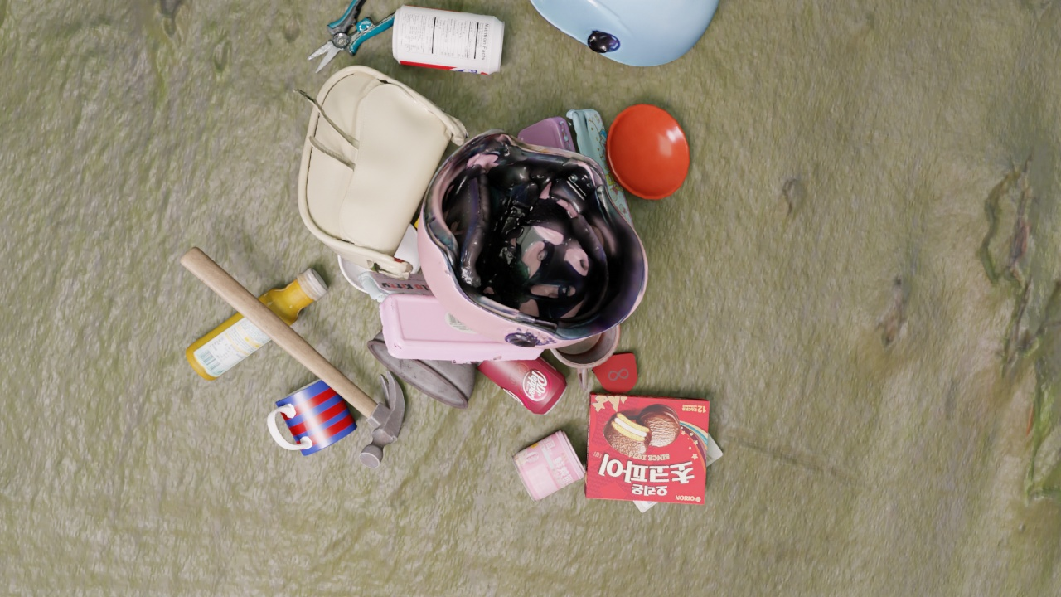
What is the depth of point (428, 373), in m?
0.906
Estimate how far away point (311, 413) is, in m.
0.904
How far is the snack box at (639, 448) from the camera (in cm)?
99.7
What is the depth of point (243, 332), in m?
0.931
